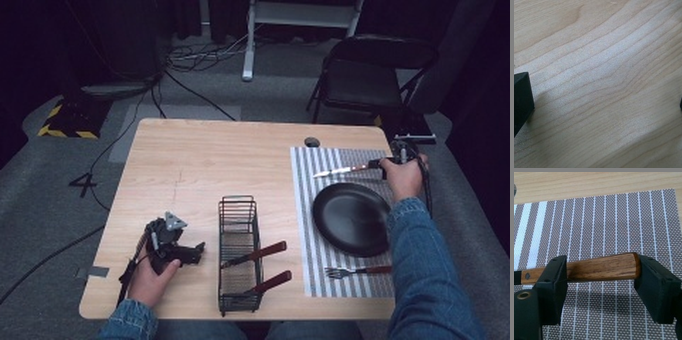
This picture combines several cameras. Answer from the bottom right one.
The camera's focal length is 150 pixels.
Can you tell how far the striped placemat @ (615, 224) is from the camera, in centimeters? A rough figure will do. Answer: About 17 cm from the camera.
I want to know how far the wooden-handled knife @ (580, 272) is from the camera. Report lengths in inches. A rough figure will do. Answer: Close to 4 in.
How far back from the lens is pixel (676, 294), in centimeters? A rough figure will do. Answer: That's 7 cm.
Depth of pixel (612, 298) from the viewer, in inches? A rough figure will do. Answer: About 6 in.
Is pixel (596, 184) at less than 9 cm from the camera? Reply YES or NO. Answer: NO
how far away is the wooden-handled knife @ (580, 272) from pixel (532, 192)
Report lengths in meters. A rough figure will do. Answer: roughly 0.16 m
